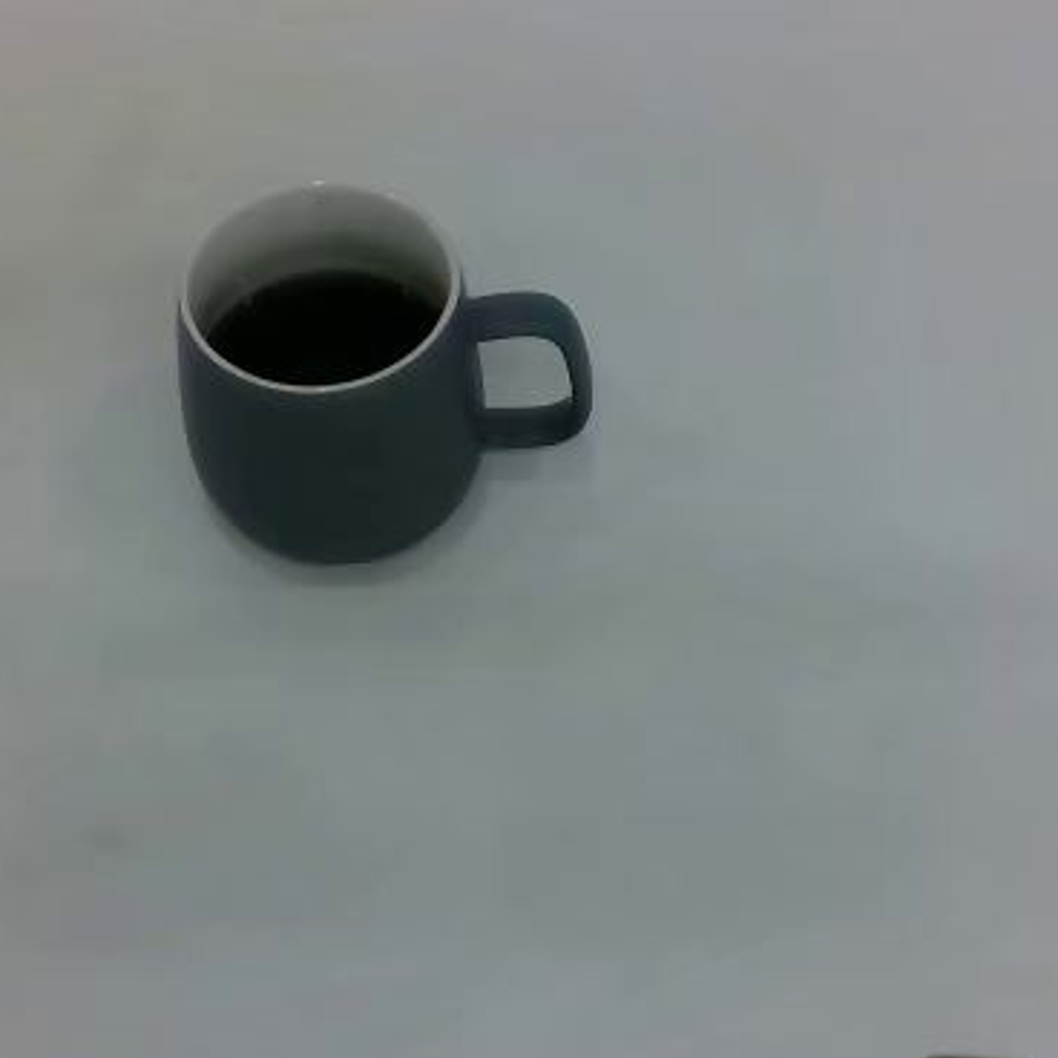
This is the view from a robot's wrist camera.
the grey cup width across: 10.2 centimetres
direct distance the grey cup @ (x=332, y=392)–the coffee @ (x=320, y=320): 8.4 centimetres
